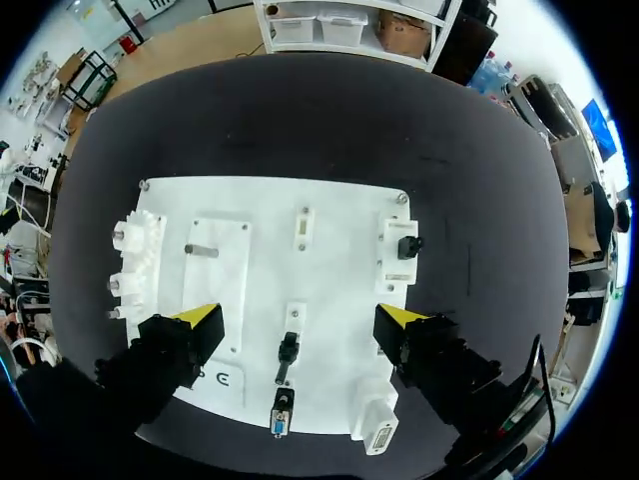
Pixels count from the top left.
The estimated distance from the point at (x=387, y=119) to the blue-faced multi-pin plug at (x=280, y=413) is 299 mm.
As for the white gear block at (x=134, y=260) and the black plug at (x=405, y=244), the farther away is the white gear block.
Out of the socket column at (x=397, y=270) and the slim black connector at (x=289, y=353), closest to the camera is the slim black connector.
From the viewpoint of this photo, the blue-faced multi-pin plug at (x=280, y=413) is 112 mm away.
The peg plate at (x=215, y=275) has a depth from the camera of 168 mm.
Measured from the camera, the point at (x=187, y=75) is 234 mm away.
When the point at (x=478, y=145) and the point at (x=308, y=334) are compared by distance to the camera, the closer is the point at (x=308, y=334).
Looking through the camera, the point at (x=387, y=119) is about 203 mm away.
